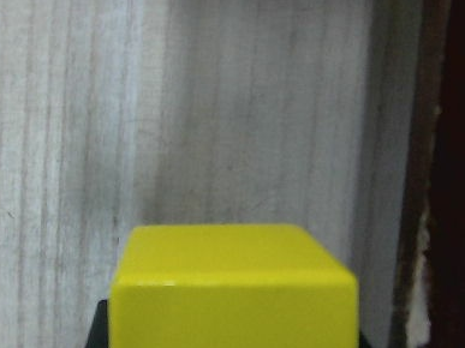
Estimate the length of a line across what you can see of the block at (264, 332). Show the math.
Actual span: about 5.1 cm
Edges: (109, 332), (357, 332)
Span in pixels = 357 - 109 = 248 px
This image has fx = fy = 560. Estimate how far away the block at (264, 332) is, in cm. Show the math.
Distance = focal length * actual span / span in pixels = 560 * 5.1 / 248 = 11.5 cm
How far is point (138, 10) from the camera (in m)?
0.209
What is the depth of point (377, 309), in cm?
22.1
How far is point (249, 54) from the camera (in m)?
0.211
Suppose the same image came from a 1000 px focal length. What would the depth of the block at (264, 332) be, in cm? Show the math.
Distance = focal length * actual span / span in pixels = 1000 * 5.1 / 248 = 20.6 cm
